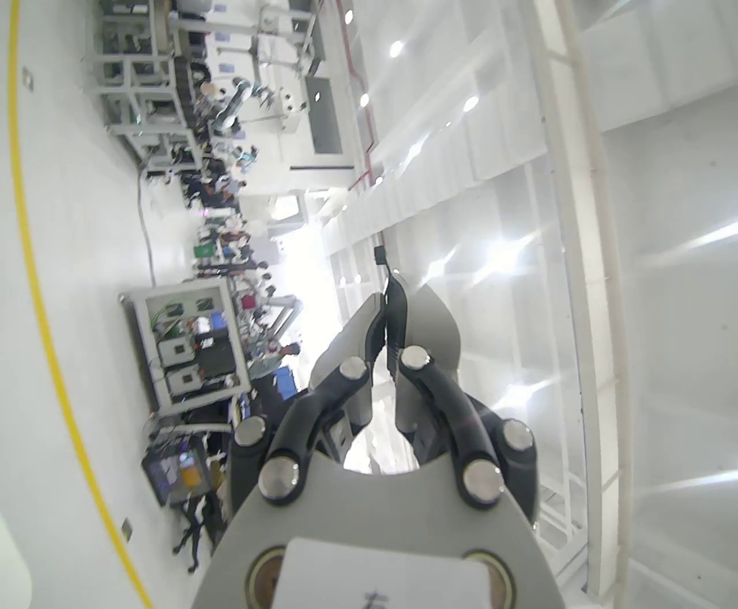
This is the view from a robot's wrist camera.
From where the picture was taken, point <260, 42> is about 3.96 m away.
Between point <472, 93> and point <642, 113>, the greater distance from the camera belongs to point <472, 93>.
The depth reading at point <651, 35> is 2.26 m.
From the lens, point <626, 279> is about 3.07 m away.
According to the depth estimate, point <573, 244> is 2.89 m from the camera.
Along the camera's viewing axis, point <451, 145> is 3.76 m out.
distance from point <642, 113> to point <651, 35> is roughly 0.68 m
